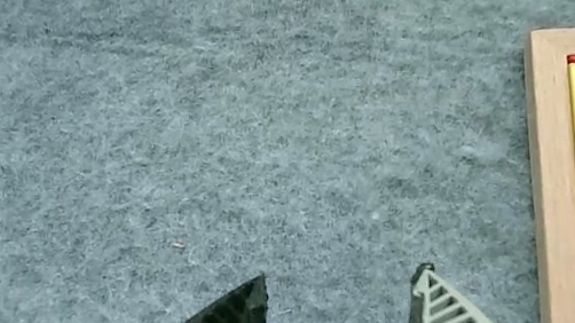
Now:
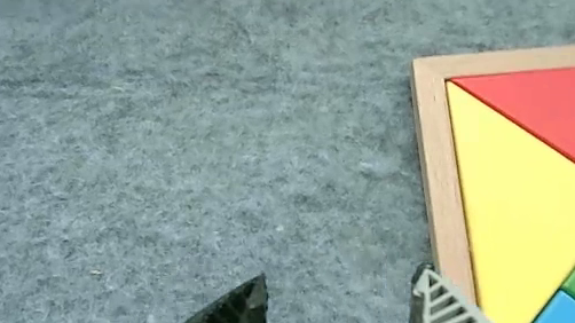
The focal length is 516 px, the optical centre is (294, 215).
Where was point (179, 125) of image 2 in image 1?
[265, 92]
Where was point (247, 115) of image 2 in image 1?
[340, 85]
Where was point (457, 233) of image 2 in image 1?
[571, 234]
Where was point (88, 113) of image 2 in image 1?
[169, 74]
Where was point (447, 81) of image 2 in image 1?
[569, 60]
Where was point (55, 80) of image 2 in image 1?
[134, 35]
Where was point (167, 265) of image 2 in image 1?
[252, 243]
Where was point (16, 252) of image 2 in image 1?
[97, 218]
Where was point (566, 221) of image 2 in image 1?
out of view
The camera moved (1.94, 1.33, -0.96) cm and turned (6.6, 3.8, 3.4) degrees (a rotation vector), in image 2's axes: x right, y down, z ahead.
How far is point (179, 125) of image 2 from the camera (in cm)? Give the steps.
In image 1: (265, 92)
Lens distortion: small
With the camera's turn undone = (265, 92) rotated by (-6.6, -3.8, -3.4) degrees = (226, 156)
Shift in x = 226 - 179 = 47 px
Pixels from centre = 226 - 294 = -68 px
Depth = (focal length · move right - pixels from centre · move ahead) / shift = (516 · 1.94 - (-68) · (-0.96)) / 47 = (1001.04 - 65.28) / 47 = 935.76 / 47 = 19.9 cm
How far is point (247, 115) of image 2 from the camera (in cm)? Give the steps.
In image 1: (340, 85)
Lens distortion: small
With the camera's turn undone = (340, 85) rotated by (-6.6, -3.8, -3.4) degrees = (299, 146)
Shift in x = 299 - 247 = 52 px
Pixels from centre = 299 - 294 = 5 px
Depth = (focal length · move right - pixels from centre · move ahead) / shift = (516 · 1.94 - 5 · (-0.96)) / 52 = (1001.04 - (-4.8)) / 52 = 1005.84 / 52 = 19.3 cm
